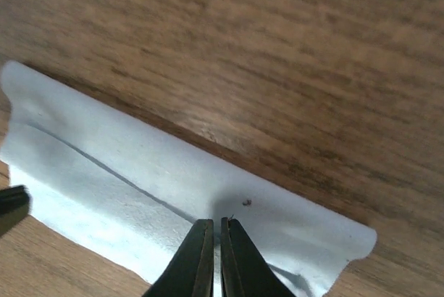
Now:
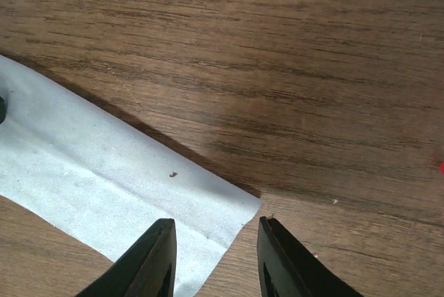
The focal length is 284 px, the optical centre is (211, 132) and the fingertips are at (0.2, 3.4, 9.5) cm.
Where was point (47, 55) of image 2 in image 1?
[133, 93]
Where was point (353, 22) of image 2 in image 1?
out of view
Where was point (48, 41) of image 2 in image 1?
[139, 78]
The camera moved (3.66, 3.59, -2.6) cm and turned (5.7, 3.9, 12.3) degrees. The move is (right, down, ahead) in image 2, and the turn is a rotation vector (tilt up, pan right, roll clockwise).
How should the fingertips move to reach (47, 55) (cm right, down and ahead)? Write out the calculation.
Same point in image 1: (133, 93)
Lens distortion: small
With the camera's turn undone = (133, 93) rotated by (-5.7, -3.9, -12.3) degrees = (109, 141)
Disparity in y = 141 - 55 = 86 px
Pixels from centre = 141 - 132 = 9 px
Depth = (focal length · move down - pixels from centre · move ahead) / disparity = (284 · 3.59 - 9 · (-2.6)) / 86 = (1019.56 - (-23.4)) / 86 = 1042.96 / 86 = 12.1 cm
Right of the camera = (x - centre x) · depth / focal length = (47 - 211) · 12.1 / 284 = -7.0 cm
Down from the camera = (y - centre y) · depth / focal length = (55 - 132) · 12.1 / 284 = -3.3 cm
From the fingertips = (right, down, depth) - fingertips = (-7.0, -3.3, 12.1) - (0.2, 3.4, 9.5) = (-7.2, -6.7, 2.6) cm
Between the fingers? no
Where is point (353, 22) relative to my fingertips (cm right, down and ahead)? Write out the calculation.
Same point in image 1: out of view, so can't triangulate
Depth by eye ≈ 9.8 cm
Right of the camera = (x - centre x) · depth / focal length = (353 - 211) · 9.8 / 284 = 4.9 cm
Down from the camera = (y - centre y) · depth / focal length = (22 - 132) · 9.8 / 284 = -3.8 cm
From the fingertips = (right, down, depth) - fingertips = (4.9, -3.8, 9.8) - (0.2, 3.4, 9.5) = (4.7, -7.2, 0.3) cm
Between the fingers? no
